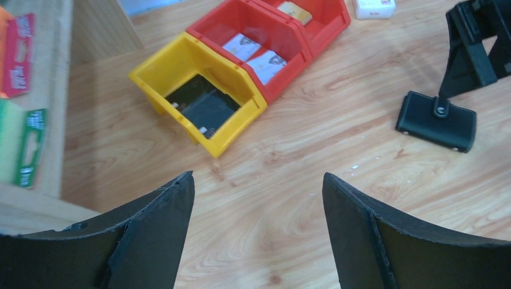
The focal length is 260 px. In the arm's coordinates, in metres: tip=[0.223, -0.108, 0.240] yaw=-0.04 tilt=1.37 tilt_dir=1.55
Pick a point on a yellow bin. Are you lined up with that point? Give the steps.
Yellow bin: at (187, 59)
Going straight down, the gripper lands at: (270, 238)
Error right in the image ≈ -0.140 m
Error up in the image ≈ 0.287 m
Image right, in the arm's axes = (cos(yaw), sin(yaw)) = (cos(-0.04), sin(-0.04)) = (0.999, -0.040)
Image up, in the arm's axes = (-sin(yaw), cos(yaw)) = (0.040, 0.999)
Move = error right · image right + error up · image up = -0.140 · (0.999, -0.040) + 0.287 · (0.040, 0.999) = (-0.128, 0.292) m
Target = tip + move = (0.223, -0.108) + (-0.128, 0.292) = (0.095, 0.184) m
Distance to move = √((-0.128)² + 0.292²) = 0.319 m
Lined up (within 0.02 m)? 0.319 ≥ 0.02, so no
